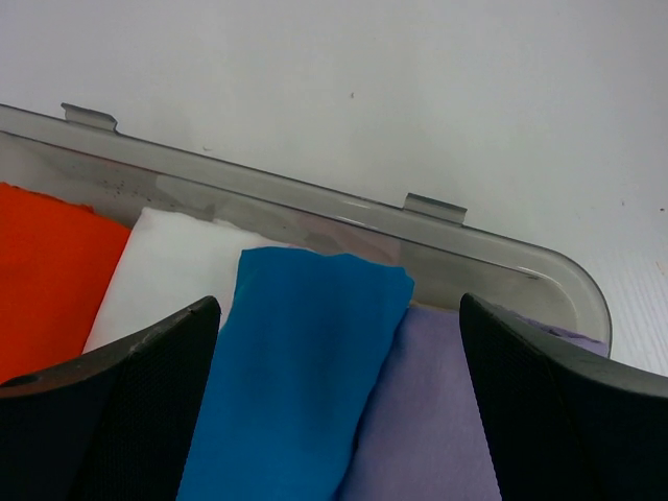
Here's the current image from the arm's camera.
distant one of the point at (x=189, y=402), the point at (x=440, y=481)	The point at (x=440, y=481).
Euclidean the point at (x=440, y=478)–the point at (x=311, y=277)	11.6 centimetres.
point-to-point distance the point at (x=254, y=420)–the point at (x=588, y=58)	37.7 centimetres.
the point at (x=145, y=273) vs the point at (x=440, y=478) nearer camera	The point at (x=440, y=478).
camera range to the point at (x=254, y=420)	20.5 centimetres.
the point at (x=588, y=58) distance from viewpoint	33.9 centimetres.
